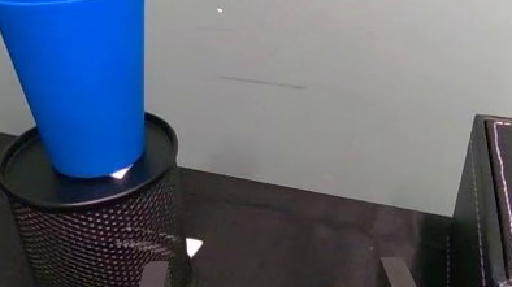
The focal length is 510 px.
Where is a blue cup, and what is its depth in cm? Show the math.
Location: (72, 25)
Opposite edges: (17, 73), (143, 73)
Size in the image = 143 - 17 = 126 px
Physical size ≈ 5.0 cm
Depth = focal length · physical size / size in the image = 510 · 5.0 / 126 = 20.2 cm
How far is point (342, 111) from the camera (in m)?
0.63
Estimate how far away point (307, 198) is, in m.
0.36
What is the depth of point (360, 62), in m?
0.59
